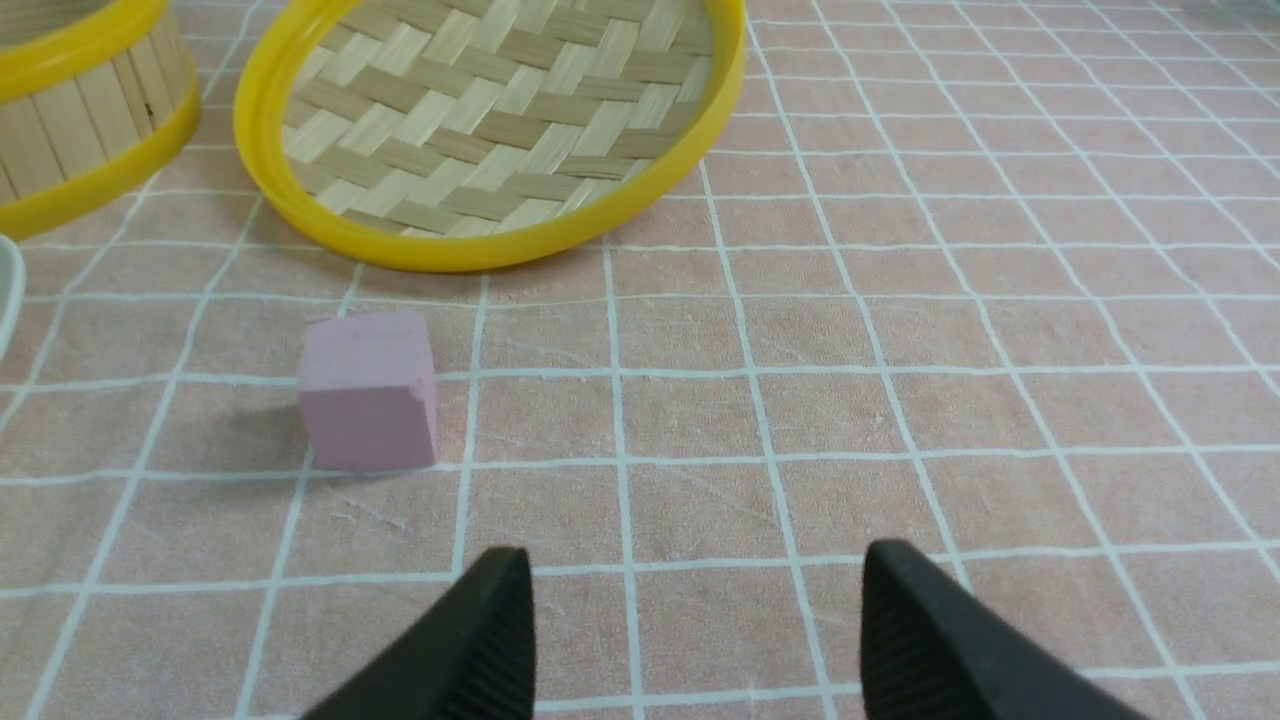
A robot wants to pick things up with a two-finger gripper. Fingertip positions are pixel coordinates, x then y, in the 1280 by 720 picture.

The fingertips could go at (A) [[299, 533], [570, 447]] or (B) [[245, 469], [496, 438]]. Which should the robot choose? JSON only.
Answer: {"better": "B", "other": "misses"}

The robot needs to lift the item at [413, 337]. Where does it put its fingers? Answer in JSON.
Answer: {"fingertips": [[280, 419], [471, 405]]}

